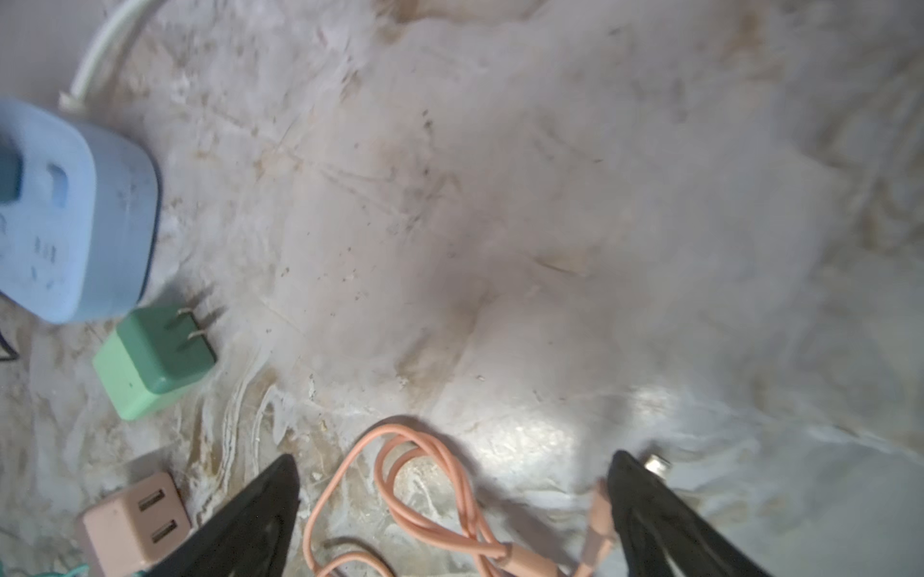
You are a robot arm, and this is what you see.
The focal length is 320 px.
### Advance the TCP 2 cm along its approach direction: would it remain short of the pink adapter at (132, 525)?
Yes.

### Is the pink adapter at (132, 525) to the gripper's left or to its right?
Left.

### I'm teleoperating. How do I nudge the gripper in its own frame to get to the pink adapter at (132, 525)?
Left: 17.4 cm / down: 9.6 cm / forward: 3.8 cm.

